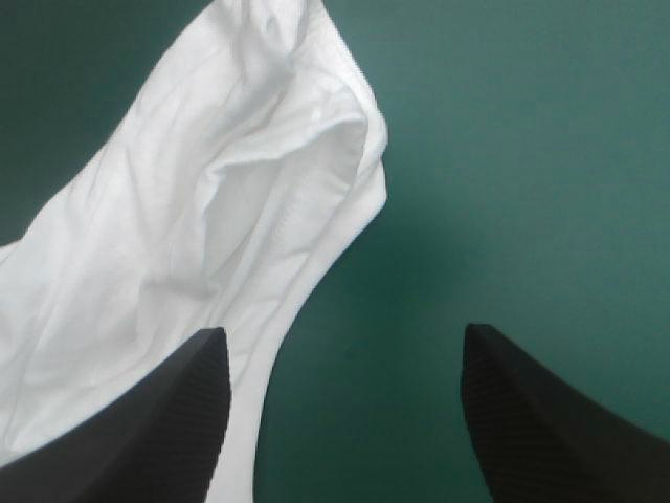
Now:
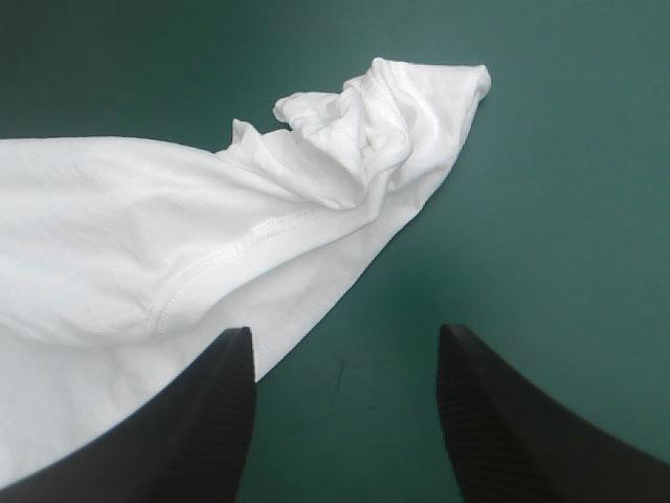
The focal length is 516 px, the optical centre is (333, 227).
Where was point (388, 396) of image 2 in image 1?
[334, 408]
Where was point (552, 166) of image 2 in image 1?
[567, 89]
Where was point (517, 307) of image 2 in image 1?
[508, 289]
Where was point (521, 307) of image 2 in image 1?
[514, 289]
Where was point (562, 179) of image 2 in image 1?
[580, 109]
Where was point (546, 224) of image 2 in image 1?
[554, 175]
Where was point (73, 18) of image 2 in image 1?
out of view
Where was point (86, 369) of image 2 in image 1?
out of view
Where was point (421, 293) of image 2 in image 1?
[378, 273]
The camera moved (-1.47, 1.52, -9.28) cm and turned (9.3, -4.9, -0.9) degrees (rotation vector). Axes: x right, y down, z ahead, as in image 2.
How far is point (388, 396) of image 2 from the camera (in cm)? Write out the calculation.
In image 1: (334, 408)
Lens distortion: small
Without the rotation = (334, 408) rotated by (-9.3, 4.9, 0.9) degrees = (376, 510)
Disparity in y = 510 - 396 = 114 px
Pixels from centre = 510 - 227 = 283 px
Depth = (focal length × move down - pixels from centre × move ahead) / disparity = (516 × 1.52 - 283 × (-9.28)) / 114 = (784.32 - (-2626.24)) / 114 = 3410.56 / 114 = 29.9 cm
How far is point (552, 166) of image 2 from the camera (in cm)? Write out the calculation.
In image 1: (567, 89)
Lens distortion: small
Without the rotation = (567, 89) rotated by (-9.3, 4.9, 0.9) degrees = (616, 176)
Disparity in x = 616 - 552 = 64 px
Pixels from centre = 616 - 333 = 283 px
Depth = (focal length × move right - pixels from centre × move ahead) / disparity = (516 × (-1.47) - 283 × (-9.28)) / 64 = (-758.52 - (-2626.24)) / 64 = 1867.72 / 64 = 29.2 cm
